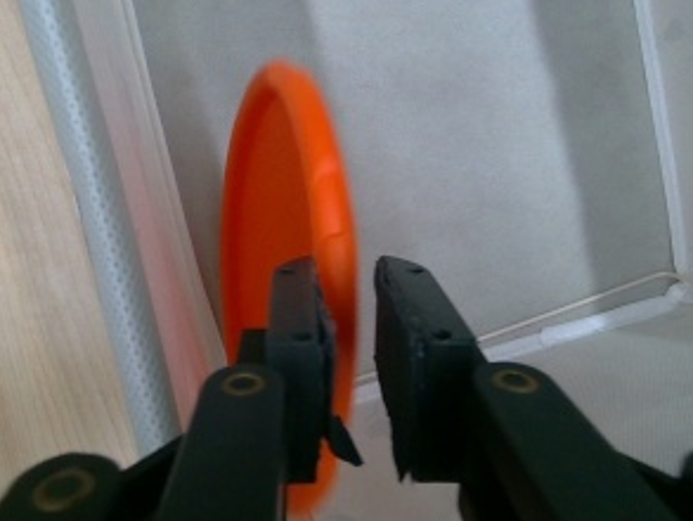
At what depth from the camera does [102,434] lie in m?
0.26

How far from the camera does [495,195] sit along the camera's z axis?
0.942ft

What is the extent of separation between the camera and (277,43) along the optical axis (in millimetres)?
255

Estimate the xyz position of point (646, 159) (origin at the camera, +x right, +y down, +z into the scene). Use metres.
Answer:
(0.169, -0.057, 0.304)

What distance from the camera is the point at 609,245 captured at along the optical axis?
0.30m

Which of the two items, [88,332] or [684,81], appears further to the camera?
[684,81]

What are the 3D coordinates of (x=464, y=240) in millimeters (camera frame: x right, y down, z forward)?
(64, -11, 286)

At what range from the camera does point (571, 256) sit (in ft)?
0.99

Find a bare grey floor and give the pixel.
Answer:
[632,406]

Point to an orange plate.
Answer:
(277, 181)

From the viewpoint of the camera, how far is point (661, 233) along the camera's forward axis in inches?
12.23

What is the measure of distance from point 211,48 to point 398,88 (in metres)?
0.10

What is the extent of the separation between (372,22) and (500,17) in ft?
0.23

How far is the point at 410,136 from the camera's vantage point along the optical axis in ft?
0.90

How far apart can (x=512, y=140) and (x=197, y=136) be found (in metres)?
0.17

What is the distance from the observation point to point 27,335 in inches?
9.59

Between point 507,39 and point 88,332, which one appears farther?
point 507,39

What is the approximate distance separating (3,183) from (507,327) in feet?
0.90
